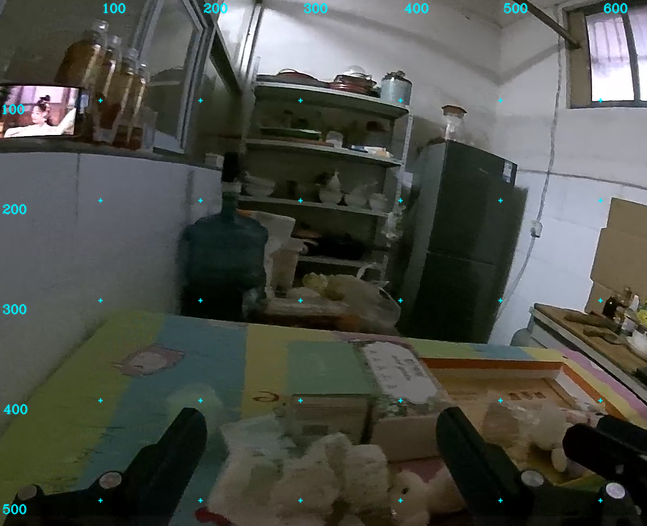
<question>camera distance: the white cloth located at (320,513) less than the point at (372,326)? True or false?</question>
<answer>true</answer>
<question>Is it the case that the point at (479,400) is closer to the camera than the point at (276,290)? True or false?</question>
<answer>true</answer>
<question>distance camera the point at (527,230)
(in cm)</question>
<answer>197cm</answer>
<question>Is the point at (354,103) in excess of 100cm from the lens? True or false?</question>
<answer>true</answer>
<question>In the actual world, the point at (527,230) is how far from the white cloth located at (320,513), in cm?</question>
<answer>235cm</answer>
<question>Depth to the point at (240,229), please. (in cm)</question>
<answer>99cm</answer>
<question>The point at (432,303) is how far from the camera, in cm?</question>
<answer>204cm</answer>
